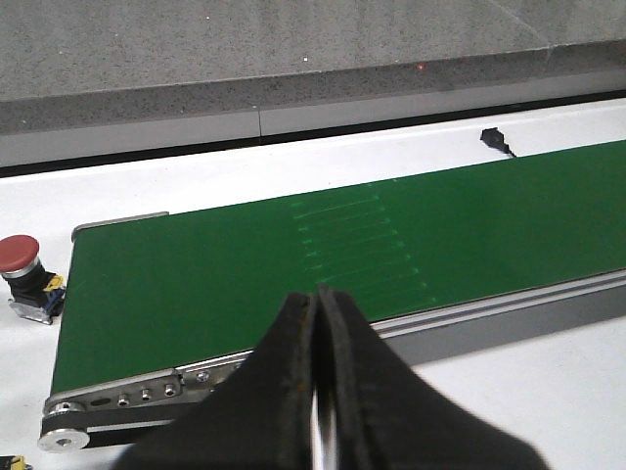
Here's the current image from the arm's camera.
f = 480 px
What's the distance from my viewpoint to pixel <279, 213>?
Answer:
Looks like 16.6 in.
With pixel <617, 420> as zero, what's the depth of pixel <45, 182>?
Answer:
That's about 8.0 in.
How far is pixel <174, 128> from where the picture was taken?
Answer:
Approximately 22.7 in.
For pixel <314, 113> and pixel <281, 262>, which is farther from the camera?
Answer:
Pixel <314, 113> is the more distant one.
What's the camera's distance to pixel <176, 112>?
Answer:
Close to 21.9 in.
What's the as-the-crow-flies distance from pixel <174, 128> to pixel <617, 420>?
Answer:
The distance is about 20.3 in.
